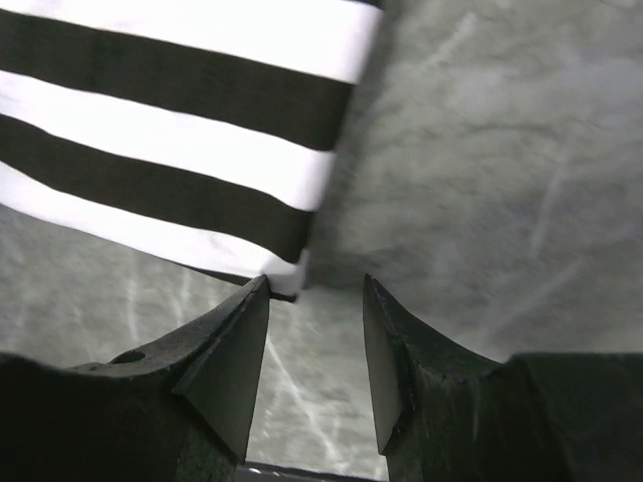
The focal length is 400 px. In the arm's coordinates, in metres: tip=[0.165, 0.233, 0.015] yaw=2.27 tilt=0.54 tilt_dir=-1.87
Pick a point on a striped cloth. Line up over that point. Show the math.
Striped cloth: at (171, 126)
Where the gripper would land: (322, 278)
Gap right in the picture: about -0.046 m
Gap up in the picture: about 0.060 m
Picture right, in the arm's axes = (cos(yaw), sin(yaw)) = (cos(2.27), sin(2.27)) = (-0.644, 0.765)
Picture up, in the arm's axes = (-sin(yaw), cos(yaw)) = (-0.765, -0.644)
Move = gap right * picture right + gap up * picture up = -0.046 * (-0.644, 0.765) + 0.060 * (-0.765, -0.644) = (-0.016, -0.074) m
Target = tip + move = (0.165, 0.233) + (-0.016, -0.074) = (0.149, 0.159) m
Distance to move = sqrt((-0.016)^2 + (-0.074)^2) = 0.076 m
Lined up already (within 0.02 m)? 0.076 >= 0.02, so no
